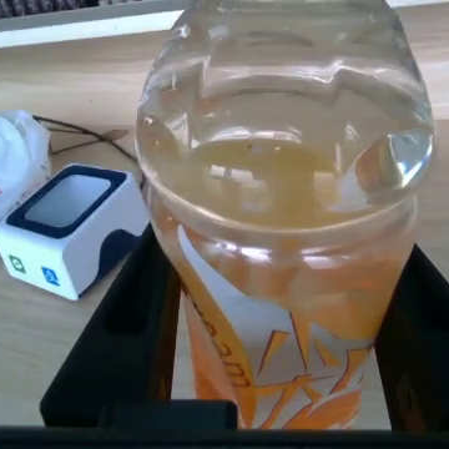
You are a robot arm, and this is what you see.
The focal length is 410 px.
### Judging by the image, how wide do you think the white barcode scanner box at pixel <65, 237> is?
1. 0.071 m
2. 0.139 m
2

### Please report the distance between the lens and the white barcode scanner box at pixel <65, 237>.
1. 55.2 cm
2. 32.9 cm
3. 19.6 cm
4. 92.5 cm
2

